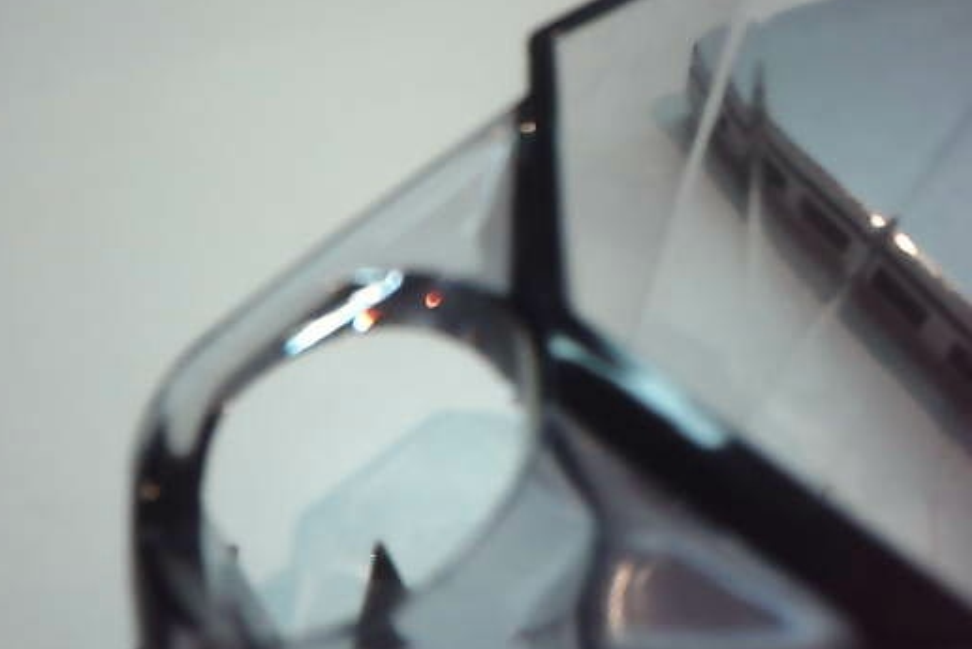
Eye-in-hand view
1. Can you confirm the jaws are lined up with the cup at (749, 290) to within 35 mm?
No.
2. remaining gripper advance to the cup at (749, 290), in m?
Approximately 0.089 m.
